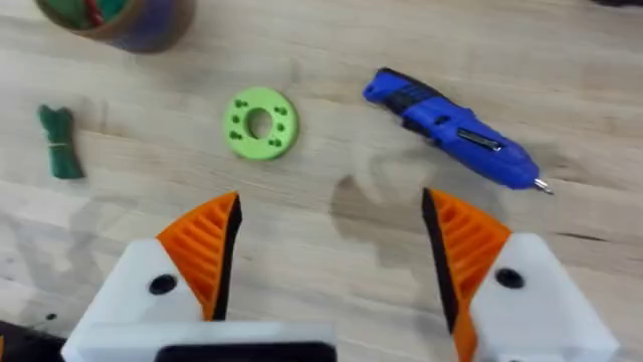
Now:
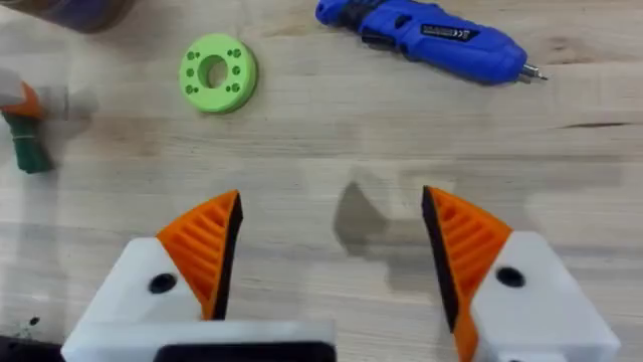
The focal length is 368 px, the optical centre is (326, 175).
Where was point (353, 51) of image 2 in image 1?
[388, 128]
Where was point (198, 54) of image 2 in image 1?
[246, 104]
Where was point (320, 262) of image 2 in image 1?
[330, 308]
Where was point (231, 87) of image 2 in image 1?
[274, 142]
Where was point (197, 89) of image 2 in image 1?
[240, 137]
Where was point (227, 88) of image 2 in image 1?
[270, 142]
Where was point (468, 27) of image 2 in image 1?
[497, 139]
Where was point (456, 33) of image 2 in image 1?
[486, 142]
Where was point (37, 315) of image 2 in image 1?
[54, 311]
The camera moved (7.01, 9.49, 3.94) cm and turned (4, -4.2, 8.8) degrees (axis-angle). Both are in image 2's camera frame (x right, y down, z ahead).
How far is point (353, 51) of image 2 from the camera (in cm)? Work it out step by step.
Match in image 1: (388, 128)
Lens distortion: small
With the camera's turn undone = (388, 128) rotated by (-4, 4.2, -8.8) degrees = (409, 142)
Parallax in y = 142 − 51 = 91 px
Pixels from centre = 142 − 175 = -33 px
Depth = (focal length × move down − pixels from centre × move ahead) ÷ parallax = (368 × 9.49 − (-33) × 3.94) ÷ 91 = (3492.32 − (-130.02)) ÷ 91 = 3622.34 ÷ 91 = 39.8 cm
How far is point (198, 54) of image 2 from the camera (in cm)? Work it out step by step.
Match in image 1: (246, 104)
Lens distortion: small
With the camera's turn undone = (246, 104) rotated by (-4, 4.2, -8.8) degrees = (267, 142)
Parallax in y = 142 − 54 = 88 px
Pixels from centre = 142 − 175 = -33 px
Depth = (focal length × move down − pixels from centre × move ahead) ÷ parallax = (368 × 9.49 − (-33) × 3.94) ÷ 88 = (3492.32 − (-130.02)) ÷ 88 = 3622.34 ÷ 88 = 41.2 cm
